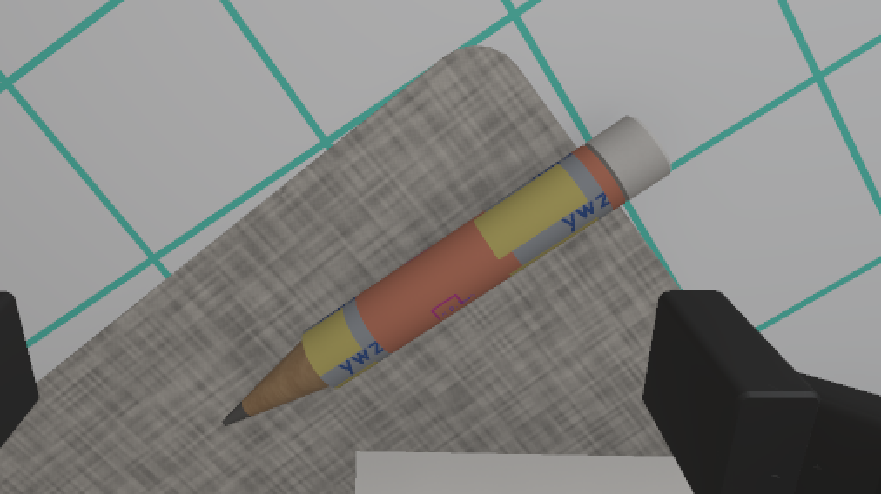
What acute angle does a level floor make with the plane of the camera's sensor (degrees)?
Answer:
22 deg
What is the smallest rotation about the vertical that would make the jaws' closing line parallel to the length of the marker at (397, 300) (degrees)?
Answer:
35 deg
